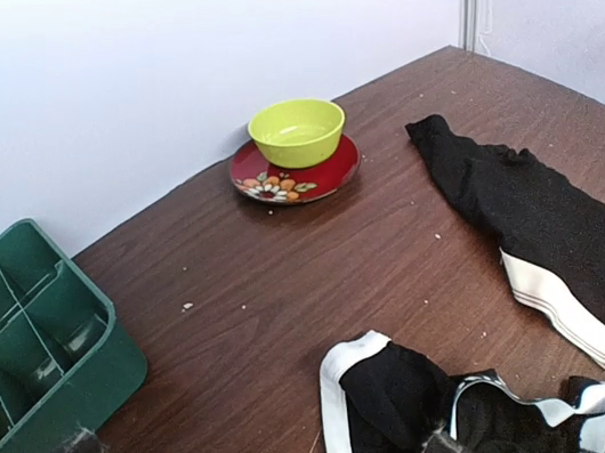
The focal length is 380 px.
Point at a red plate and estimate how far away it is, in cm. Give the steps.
Location: (265, 181)
Edges: (230, 176), (357, 166)
Apparent size = sqrt((357 - 230)^2 + (176 - 166)^2) = 127 px
Physical size: about 14.8 cm
Depth = focal length * physical size / apparent size = 380 * 14.8 / 127 = 44.3 cm
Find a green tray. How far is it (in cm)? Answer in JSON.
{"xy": [19, 358], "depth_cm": 31.4}
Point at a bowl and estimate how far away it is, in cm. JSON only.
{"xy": [296, 132], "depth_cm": 47.2}
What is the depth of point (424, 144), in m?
0.427
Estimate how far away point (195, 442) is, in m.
0.270
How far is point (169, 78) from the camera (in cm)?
40.9
